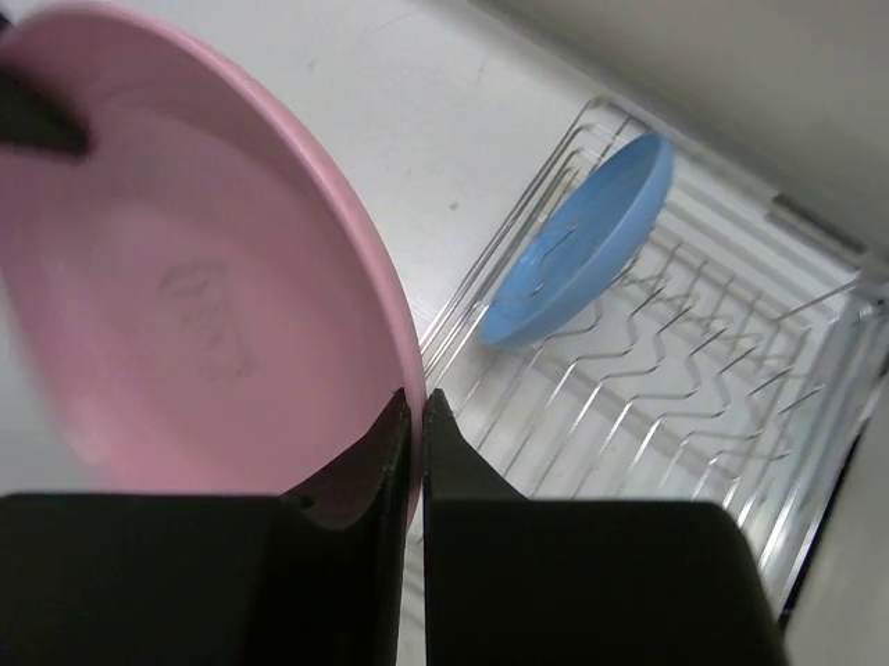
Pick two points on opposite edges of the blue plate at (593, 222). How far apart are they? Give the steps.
True size ≈ 17.0 cm
Edge pixels: (502, 345), (669, 140)
Apparent size = √((669 − 502)² + (345 − 140)²) = 264 px
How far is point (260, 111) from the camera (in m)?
0.130
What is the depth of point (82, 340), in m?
0.212
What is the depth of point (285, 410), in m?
0.182
